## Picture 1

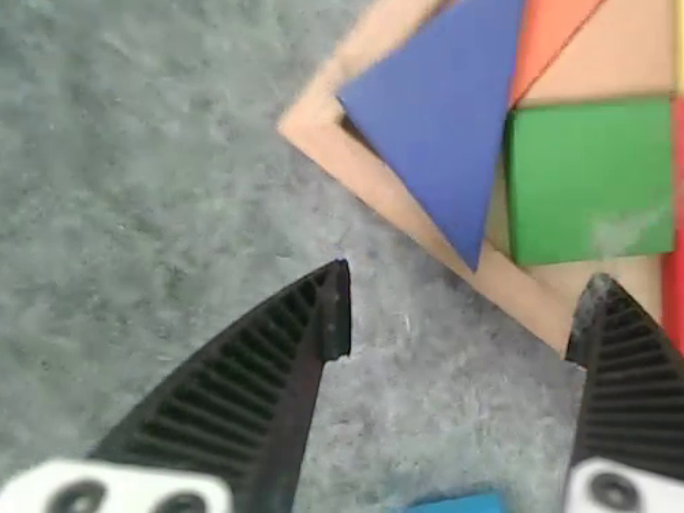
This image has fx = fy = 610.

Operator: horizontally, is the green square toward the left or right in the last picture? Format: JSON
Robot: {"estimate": "right"}
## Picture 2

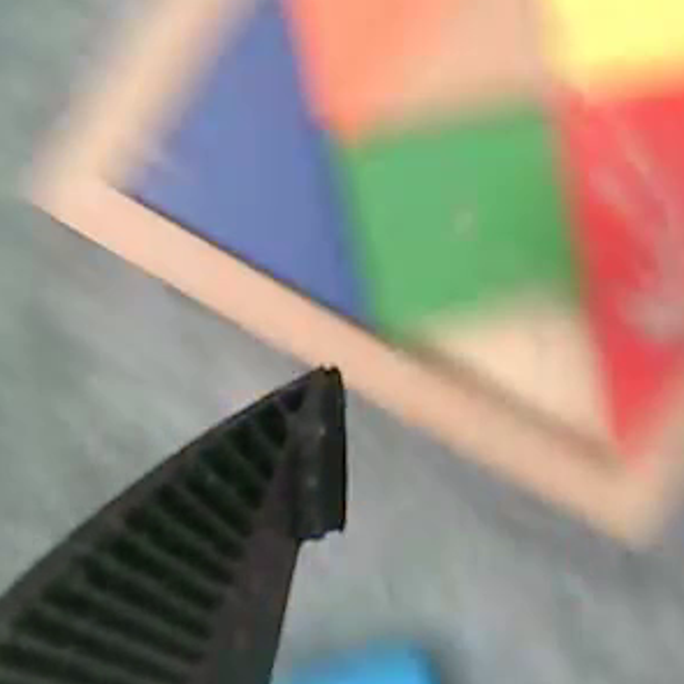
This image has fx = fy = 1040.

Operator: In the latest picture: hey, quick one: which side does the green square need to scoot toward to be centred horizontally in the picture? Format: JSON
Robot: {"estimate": "left"}
